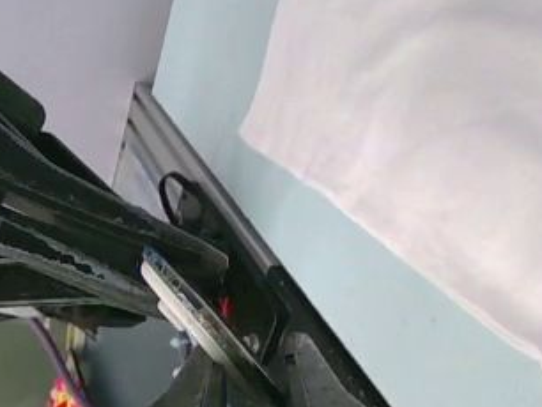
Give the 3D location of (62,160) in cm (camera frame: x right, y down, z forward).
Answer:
(-5.8, -1.2, 19.5)

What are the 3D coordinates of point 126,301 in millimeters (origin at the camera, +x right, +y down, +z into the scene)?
(-32, 22, 151)

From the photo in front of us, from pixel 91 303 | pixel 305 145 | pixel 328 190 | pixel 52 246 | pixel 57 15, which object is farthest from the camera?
pixel 57 15

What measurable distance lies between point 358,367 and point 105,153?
50.6cm

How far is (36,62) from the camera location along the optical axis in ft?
2.385

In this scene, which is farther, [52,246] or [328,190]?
[328,190]

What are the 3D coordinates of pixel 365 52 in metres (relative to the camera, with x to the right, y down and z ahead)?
(0.055, -0.087, 0.411)

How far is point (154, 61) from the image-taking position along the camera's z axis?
2.553 ft

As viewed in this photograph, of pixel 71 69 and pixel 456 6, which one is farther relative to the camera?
pixel 71 69

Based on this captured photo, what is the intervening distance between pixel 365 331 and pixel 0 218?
27.8 cm

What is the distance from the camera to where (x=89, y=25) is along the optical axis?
0.728 meters

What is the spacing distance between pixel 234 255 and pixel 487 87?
9.97 inches

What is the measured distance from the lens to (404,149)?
370 mm

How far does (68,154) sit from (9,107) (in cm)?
2.1

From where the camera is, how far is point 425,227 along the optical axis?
0.350m

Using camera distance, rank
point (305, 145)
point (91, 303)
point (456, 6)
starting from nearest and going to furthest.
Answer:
point (91, 303)
point (456, 6)
point (305, 145)

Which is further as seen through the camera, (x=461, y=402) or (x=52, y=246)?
(x=461, y=402)

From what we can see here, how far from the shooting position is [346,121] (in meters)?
0.422

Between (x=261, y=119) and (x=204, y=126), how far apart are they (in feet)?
0.375

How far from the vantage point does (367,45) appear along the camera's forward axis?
41.0 centimetres

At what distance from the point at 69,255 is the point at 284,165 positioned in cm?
34.3

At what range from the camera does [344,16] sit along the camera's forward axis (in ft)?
1.423

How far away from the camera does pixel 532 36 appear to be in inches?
11.96
